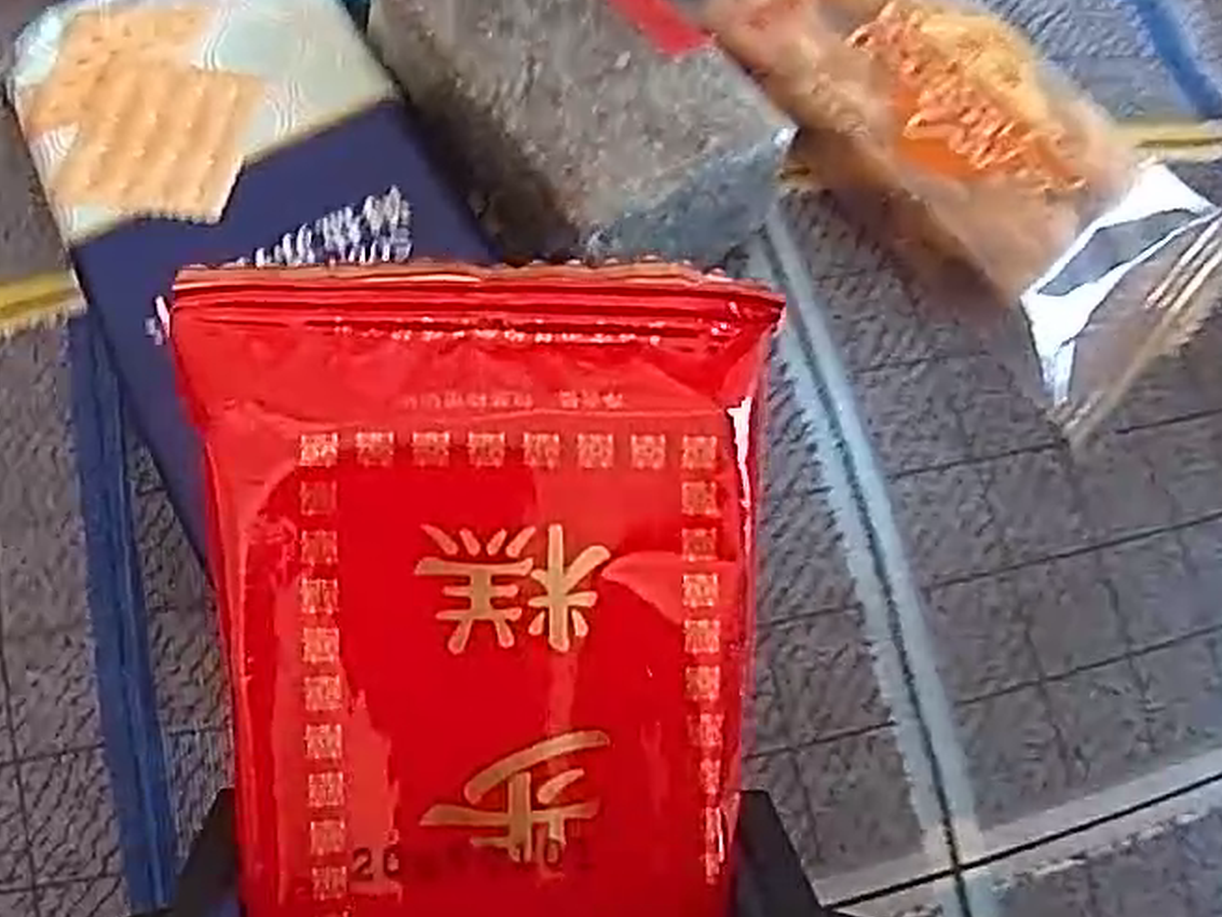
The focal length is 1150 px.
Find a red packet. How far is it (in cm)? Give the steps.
Position in the image: (477, 496)
Edges: (238, 770), (739, 756)
Size in the image = √((739 - 238)² + (770 - 756)²) = 501 px
True size ≈ 4.5 cm
Distance from the camera = focal length · true size / size in the image = 1150 · 4.5 / 501 = 10.3 cm
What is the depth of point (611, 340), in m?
0.100
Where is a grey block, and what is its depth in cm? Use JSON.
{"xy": [600, 135], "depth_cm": 14.5}
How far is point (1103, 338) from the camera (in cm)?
15.4
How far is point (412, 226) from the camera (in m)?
0.152
